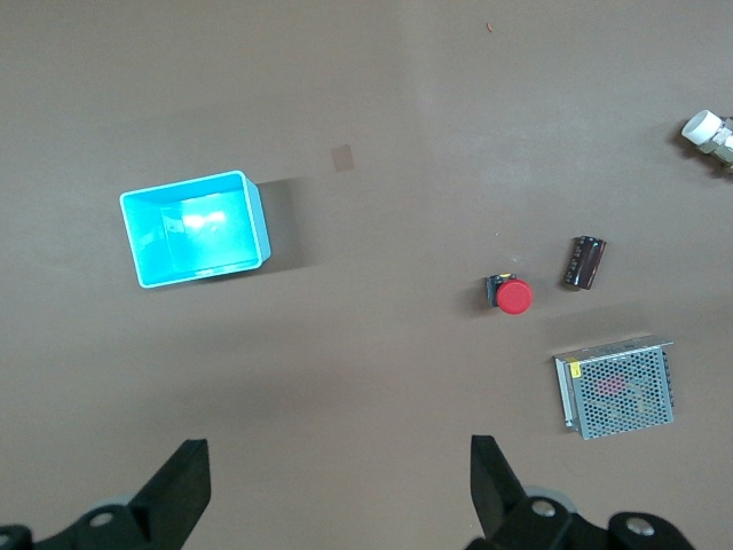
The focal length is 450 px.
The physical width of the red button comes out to 37 mm.
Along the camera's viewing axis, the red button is 474 mm out.
